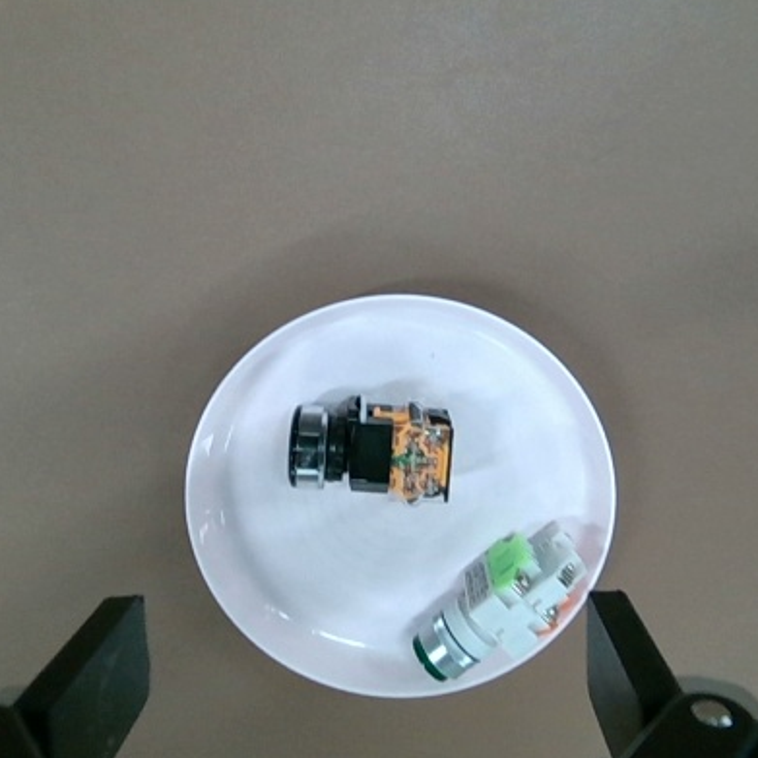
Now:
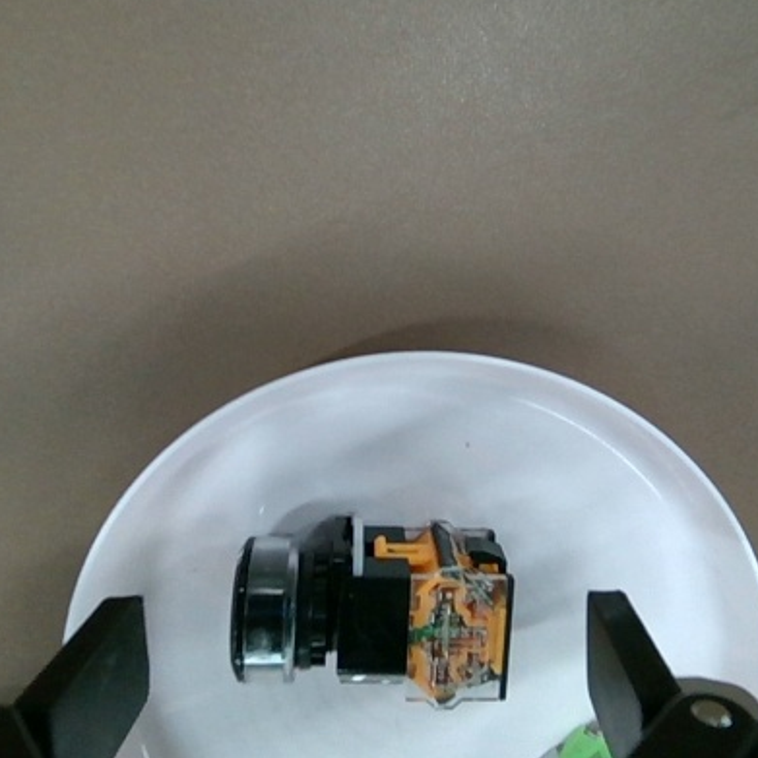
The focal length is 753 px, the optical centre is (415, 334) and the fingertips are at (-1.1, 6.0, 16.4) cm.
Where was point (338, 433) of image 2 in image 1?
[353, 345]
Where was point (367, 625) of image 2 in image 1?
[367, 453]
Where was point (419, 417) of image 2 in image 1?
[404, 337]
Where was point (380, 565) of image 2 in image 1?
[376, 419]
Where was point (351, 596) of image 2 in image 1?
[358, 435]
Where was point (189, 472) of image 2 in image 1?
[261, 367]
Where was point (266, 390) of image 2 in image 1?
[308, 317]
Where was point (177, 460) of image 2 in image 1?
[253, 360]
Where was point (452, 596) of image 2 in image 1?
[417, 438]
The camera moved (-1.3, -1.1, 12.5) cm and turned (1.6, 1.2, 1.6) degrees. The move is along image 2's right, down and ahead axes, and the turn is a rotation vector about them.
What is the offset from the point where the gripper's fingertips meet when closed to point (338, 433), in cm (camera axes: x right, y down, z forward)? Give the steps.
Match in image 1: (353, 345)
Lens distortion: small
With the camera's turn undone = (353, 345) rotated by (-1.6, -1.2, -1.6) degrees = (338, 368)
Shift in y = 368 - 433 = -65 px
Pixels from centre = 368 - 334 = 34 px
Depth = (focal length * move down - pixels from centre * move ahead) / shift = (753 * (-1.1) - 34 * 12.5) / (-65) = (-828.3 - 425) / (-65) = -1253.3 / (-65) = 19.3 cm
Right of the camera = (x - centre x) * depth / focal length = (338 - 415) * 19.3 / 753 = -2.0 cm
Down from the camera = (y - centre y) * depth / focal length = (433 - 334) * 19.3 / 753 = 2.5 cm
From the fingertips = (right, down, depth) - fingertips = (-2.0, 2.5, 19.3) - (-1.1, 6.0, 16.4) = (-0.9, -3.5, 2.9) cm
Would the fingertips close on that exact spot? no
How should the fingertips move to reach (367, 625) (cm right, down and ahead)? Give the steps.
Match in image 1: (367, 453)
Lens distortion: small
With the camera's turn undone = (367, 453) rotated by (-1.6, -1.2, -1.6) degrees = (355, 476)
Shift in y = 476 - 625 = -149 px
Pixels from centre = 476 - 334 = 142 px
Depth = (focal length * move down - pixels from centre * move ahead) / shift = (753 * (-1.1) - 142 * 12.5) / (-149) = (-828.3 - 1775) / (-149) = -2603.3 / (-149) = 17.5 cm
Right of the camera = (x - centre x) * depth / focal length = (367 - 415) * 17.5 / 753 = -1.1 cm
Down from the camera = (y - centre y) * depth / focal length = (625 - 334) * 17.5 / 753 = 6.8 cm
From the fingertips = (right, down, depth) - fingertips = (-1.1, 6.8, 17.5) - (-1.1, 6.0, 16.4) = (0.0, 0.8, 1.1) cm
Would the fingertips close on that exact spot? maybe
